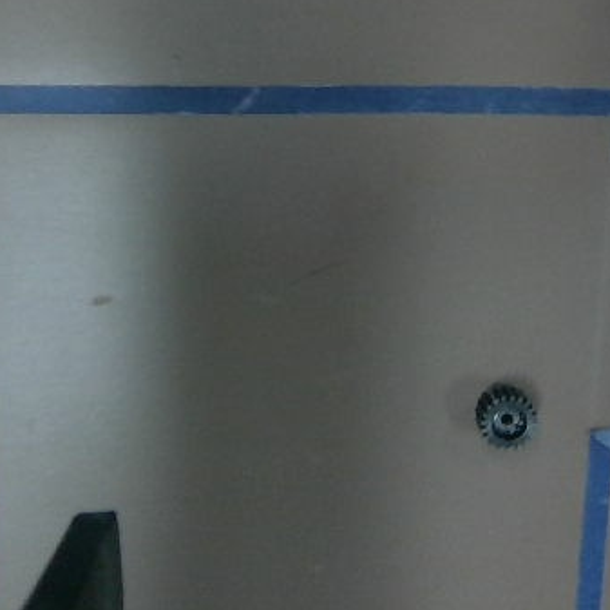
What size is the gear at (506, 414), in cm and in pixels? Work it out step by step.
True size ≈ 2.4 cm
Endpoints: (506, 384), (506, 447)
Size in pixels = 447 - 384 = 63 px
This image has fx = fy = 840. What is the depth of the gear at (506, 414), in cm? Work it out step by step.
Depth = focal length · true size / size in pixels = 840 · 2.4 / 63 = 32.0 cm
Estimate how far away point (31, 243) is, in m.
0.30
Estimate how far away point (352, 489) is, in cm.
32.1
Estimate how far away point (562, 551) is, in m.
0.33
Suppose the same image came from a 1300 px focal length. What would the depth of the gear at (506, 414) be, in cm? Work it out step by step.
Depth = focal length · true size / size in pixels = 1300 · 2.4 / 63 = 49.5 cm
